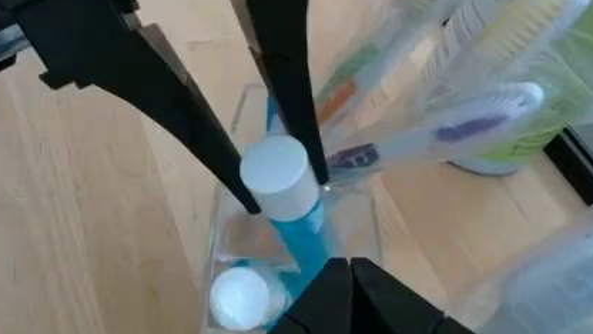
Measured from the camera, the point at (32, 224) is 24.3 cm away.
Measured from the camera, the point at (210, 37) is 36.6 cm away.
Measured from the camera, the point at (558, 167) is 37.1 cm away.
